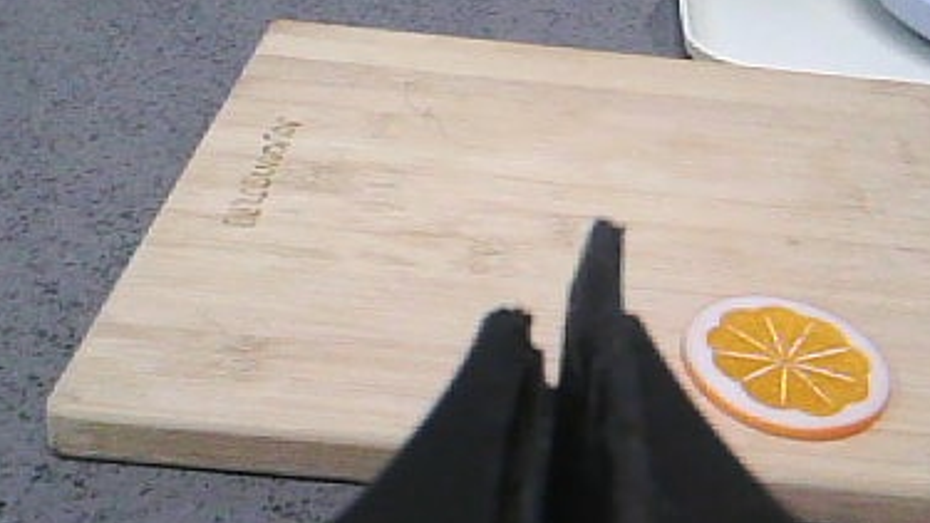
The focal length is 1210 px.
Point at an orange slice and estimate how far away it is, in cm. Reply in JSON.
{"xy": [775, 363], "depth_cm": 34.5}
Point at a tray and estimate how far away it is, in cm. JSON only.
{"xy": [807, 16], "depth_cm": 61.8}
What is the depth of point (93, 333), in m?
0.334
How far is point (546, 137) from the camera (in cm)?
45.2
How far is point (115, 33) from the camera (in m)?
0.529
